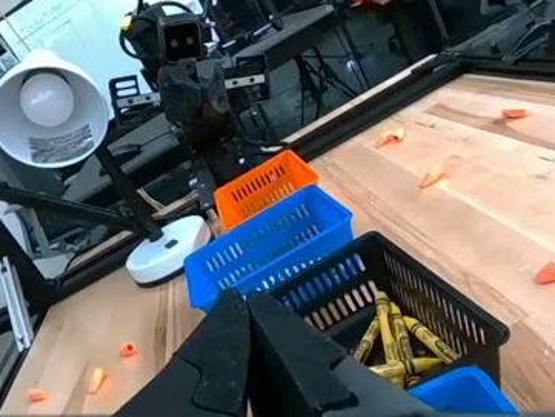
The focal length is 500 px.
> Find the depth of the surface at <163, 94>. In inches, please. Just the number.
21.6
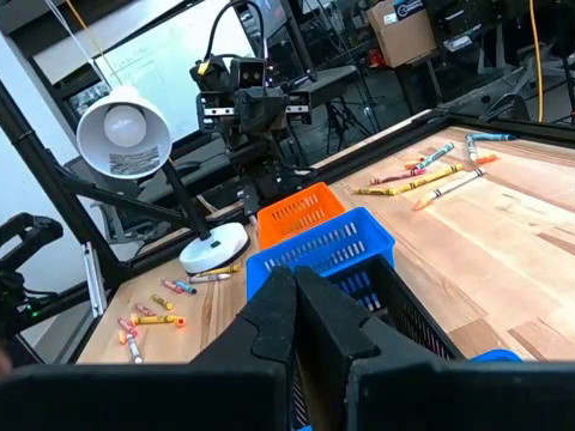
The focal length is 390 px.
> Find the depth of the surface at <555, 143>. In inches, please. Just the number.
20.7
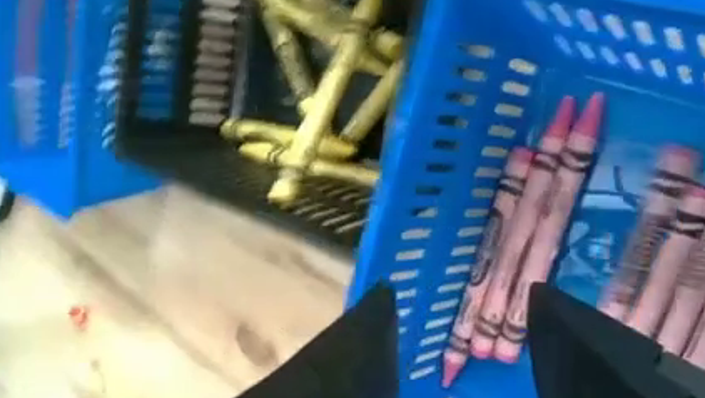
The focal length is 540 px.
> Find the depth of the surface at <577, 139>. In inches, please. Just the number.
6.2
